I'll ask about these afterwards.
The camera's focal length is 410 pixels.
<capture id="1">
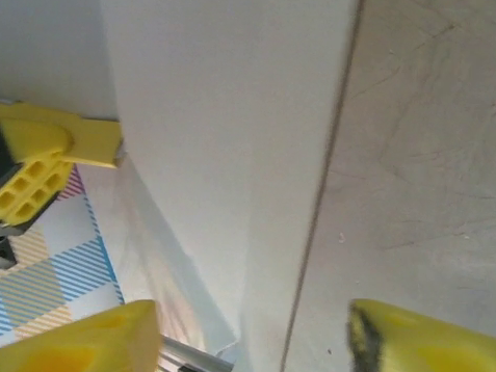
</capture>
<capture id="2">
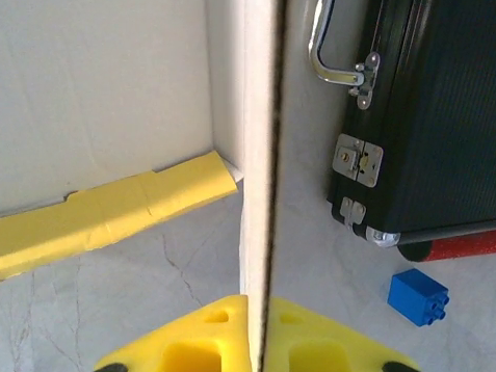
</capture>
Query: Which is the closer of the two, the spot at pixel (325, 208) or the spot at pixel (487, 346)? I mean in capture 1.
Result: spot at pixel (487, 346)
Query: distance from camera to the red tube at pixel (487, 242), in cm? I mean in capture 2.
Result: 37.2
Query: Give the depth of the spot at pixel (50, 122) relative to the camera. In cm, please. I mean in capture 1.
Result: 25.9
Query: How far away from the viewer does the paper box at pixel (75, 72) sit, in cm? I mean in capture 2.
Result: 19.9
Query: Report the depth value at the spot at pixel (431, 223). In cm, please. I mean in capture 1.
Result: 24.6
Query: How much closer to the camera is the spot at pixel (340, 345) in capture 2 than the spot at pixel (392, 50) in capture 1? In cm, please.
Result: 15.7
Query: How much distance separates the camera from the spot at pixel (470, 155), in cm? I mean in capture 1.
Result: 21.6
